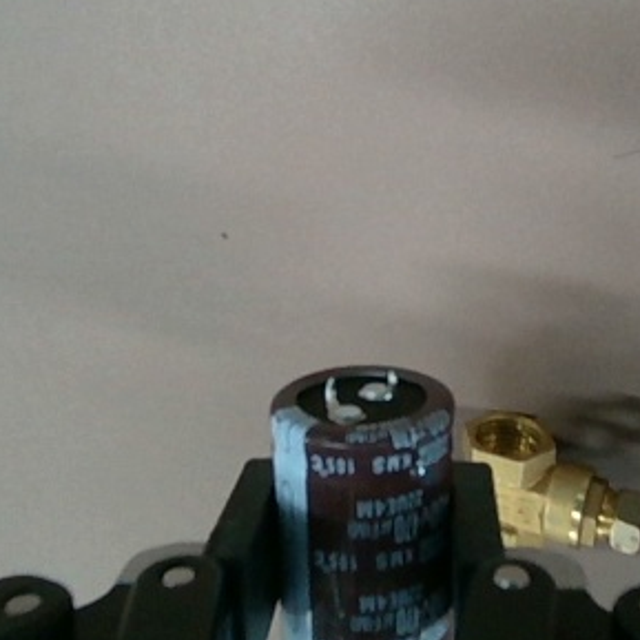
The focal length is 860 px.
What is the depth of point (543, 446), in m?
0.237
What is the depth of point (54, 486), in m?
0.282
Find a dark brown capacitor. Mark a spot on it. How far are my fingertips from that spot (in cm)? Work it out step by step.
Where the fingertips would meet: at (365, 539), depth ≈ 16.4 cm
Dark brown capacitor: at (368, 525), depth ≈ 13.1 cm
Forward = object depth − fingertip depth = 13.1 − 16.4 = -3.3 cm
Right of the fingertips ≈ 0.3 cm
Down from the fingertips ≈ -1.5 cm
Distance = √(forward² + right² + down²) = √((-3.3)² + 0.3² + (-1.5)²) = 3.6 cm
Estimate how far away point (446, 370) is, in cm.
25.0
